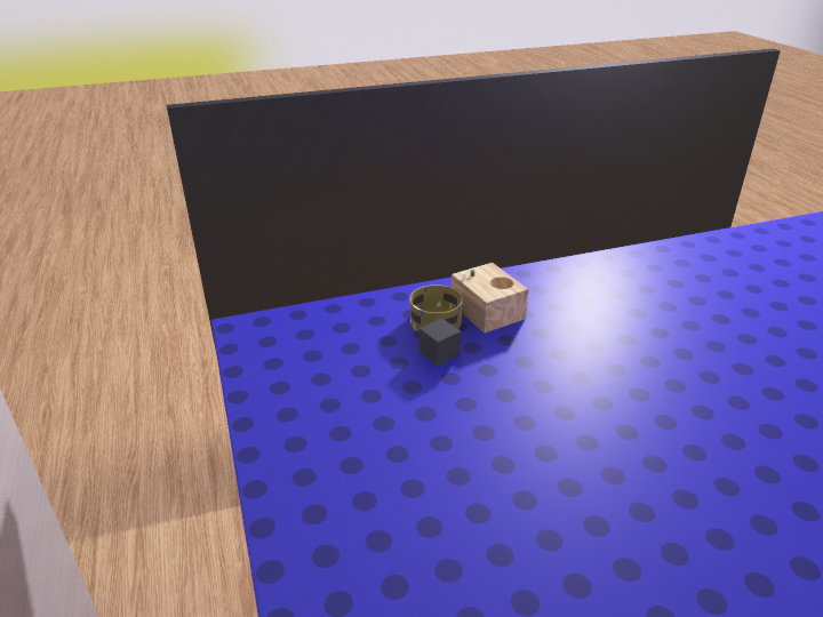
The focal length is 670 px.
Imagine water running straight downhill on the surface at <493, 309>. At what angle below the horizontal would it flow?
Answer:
90 degrees
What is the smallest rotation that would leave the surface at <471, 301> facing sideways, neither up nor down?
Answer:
0 degrees
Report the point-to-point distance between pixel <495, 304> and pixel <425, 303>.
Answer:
10.0 cm
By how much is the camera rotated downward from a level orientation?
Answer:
33 degrees
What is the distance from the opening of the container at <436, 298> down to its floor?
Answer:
3.1 cm
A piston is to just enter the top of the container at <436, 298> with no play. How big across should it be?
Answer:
6.3 cm
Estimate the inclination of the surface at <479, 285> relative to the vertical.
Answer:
90 degrees
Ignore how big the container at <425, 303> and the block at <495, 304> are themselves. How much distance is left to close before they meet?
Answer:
0.7 cm
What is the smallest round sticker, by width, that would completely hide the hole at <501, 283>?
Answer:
3.0 cm
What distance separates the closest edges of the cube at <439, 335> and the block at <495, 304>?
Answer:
5.4 cm
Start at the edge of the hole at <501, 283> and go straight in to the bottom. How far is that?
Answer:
1.2 cm
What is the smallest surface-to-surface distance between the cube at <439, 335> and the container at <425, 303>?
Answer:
1.1 cm
